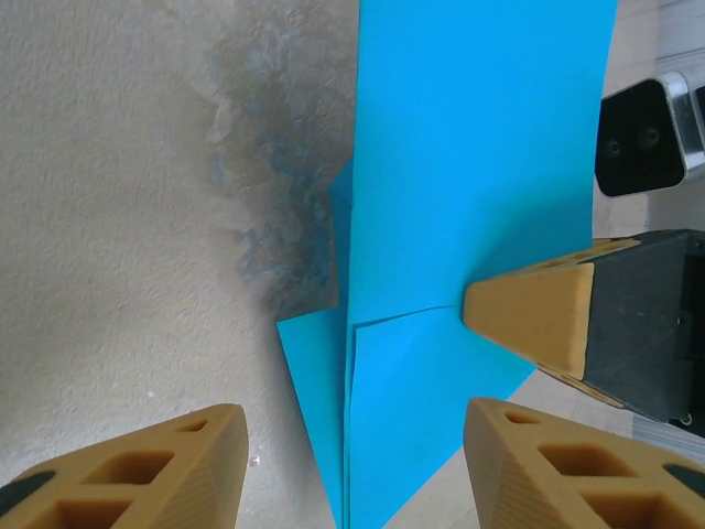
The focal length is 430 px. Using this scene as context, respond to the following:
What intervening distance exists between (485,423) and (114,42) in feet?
0.414

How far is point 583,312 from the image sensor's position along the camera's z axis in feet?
0.415

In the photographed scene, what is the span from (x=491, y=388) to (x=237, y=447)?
10.6cm

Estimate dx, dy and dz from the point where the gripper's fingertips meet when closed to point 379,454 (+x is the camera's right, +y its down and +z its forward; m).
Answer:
(0.010, 0.032, 0.053)

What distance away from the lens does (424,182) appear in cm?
13.1

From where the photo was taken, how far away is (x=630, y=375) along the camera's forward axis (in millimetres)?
131

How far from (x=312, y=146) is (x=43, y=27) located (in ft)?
0.275

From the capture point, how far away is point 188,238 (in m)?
0.127

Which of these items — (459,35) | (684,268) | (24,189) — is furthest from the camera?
(684,268)

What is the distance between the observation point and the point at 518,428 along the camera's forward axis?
2.97 inches

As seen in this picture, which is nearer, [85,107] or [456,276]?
[85,107]

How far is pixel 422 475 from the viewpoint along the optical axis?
15.5 cm

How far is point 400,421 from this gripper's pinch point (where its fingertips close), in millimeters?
59

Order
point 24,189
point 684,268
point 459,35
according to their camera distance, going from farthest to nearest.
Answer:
1. point 684,268
2. point 459,35
3. point 24,189

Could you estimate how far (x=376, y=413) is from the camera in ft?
0.467

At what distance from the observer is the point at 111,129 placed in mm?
111

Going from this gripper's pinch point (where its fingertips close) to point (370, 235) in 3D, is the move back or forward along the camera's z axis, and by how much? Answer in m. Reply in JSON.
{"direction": "forward", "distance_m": 0.033}

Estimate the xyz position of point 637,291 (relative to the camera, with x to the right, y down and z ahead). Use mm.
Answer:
(89, 9, 131)

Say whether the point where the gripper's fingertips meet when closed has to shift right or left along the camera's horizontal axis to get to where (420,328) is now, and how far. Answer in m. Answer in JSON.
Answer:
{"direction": "right", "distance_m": 0.023}

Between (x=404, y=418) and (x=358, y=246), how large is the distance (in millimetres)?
64

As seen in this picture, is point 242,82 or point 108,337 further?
point 242,82

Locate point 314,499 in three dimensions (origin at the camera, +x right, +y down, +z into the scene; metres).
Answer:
(-0.013, 0.094, 0.169)

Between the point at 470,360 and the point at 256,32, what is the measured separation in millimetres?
134

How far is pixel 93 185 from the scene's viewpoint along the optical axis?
10.9cm

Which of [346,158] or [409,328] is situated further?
[346,158]

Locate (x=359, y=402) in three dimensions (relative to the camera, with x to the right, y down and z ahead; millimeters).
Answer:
(4, 46, 139)

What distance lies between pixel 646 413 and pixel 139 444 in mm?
144
